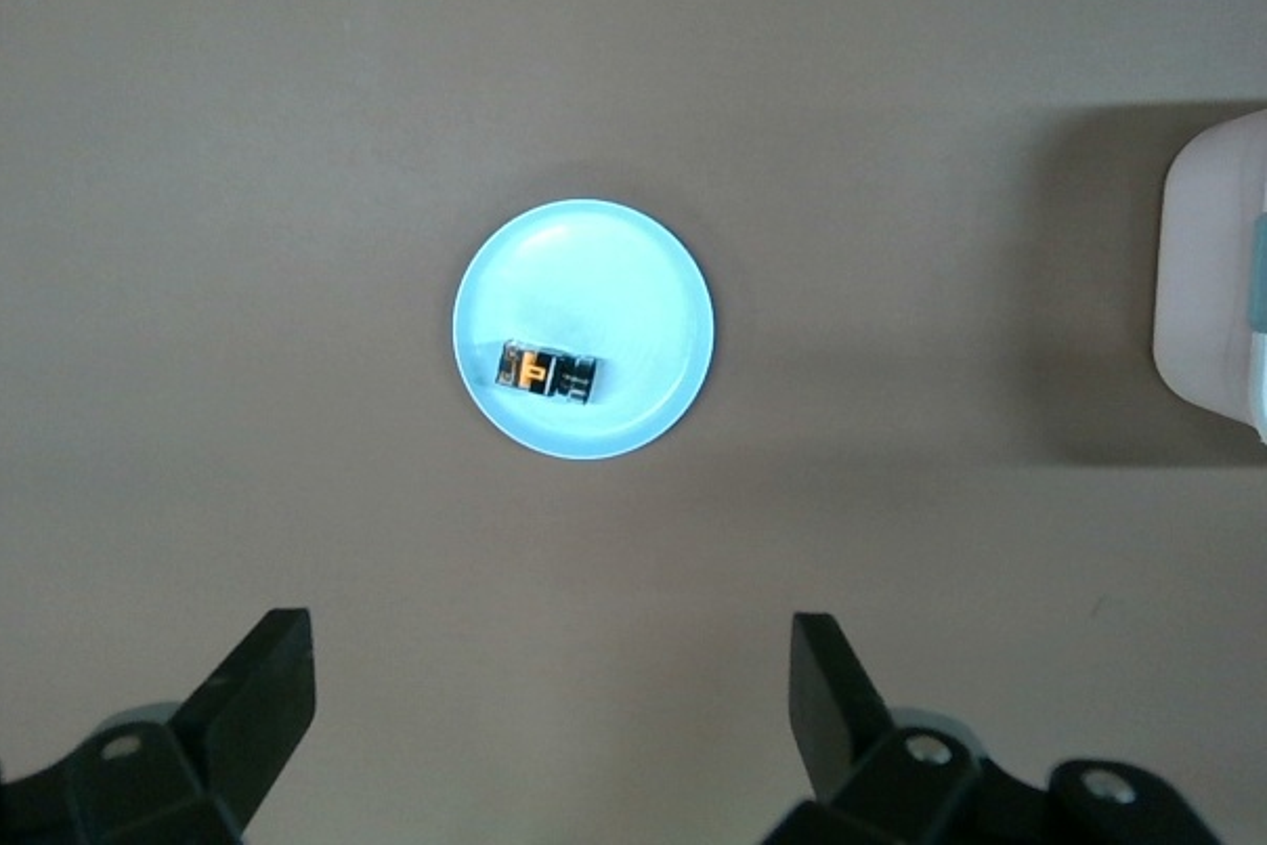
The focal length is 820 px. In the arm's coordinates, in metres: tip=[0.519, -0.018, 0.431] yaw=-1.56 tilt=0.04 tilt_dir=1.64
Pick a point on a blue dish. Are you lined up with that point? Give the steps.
Blue dish: pixel (584, 277)
Where the gripper would land: (613, 382)
Offset right in the image ≈ -0.019 m
Offset up in the image ≈ 0.077 m
Image right, in the arm's axes = (cos(yaw), sin(yaw)) = (cos(-1.56), sin(-1.56)) = (0.011, -1.000)
Image up, in the arm's axes = (-sin(yaw), cos(yaw)) = (1.000, 0.011)
Move = offset right * image right + offset up * image up = -0.019 * (0.011, -1.000) + 0.077 * (1.000, 0.011) = (0.077, 0.020) m
Goal = tip + move = (0.519, -0.018) + (0.077, 0.020) = (0.596, 0.002) m
Length of the move = sqrt(0.077^2 + 0.020^2) = 0.080 m
Lined up (within 0.02 m)? 0.080 >= 0.02, so no
